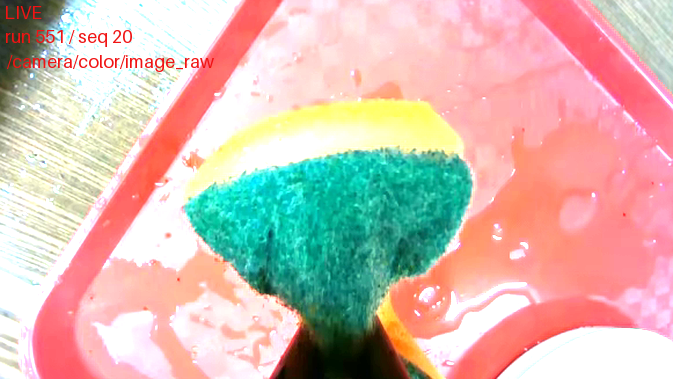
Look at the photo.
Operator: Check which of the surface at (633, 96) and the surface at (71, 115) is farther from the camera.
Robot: the surface at (633, 96)
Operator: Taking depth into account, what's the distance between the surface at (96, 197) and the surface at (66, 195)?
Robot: 1.2cm
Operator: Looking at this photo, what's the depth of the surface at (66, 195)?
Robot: 16.4cm
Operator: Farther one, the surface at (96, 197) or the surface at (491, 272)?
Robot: the surface at (491, 272)
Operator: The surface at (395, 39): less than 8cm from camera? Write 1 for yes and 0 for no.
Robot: 0
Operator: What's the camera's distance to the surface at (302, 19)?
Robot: 17.4cm
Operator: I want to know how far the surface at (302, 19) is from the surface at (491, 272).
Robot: 16.8cm
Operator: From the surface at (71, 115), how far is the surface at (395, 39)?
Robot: 14.9cm
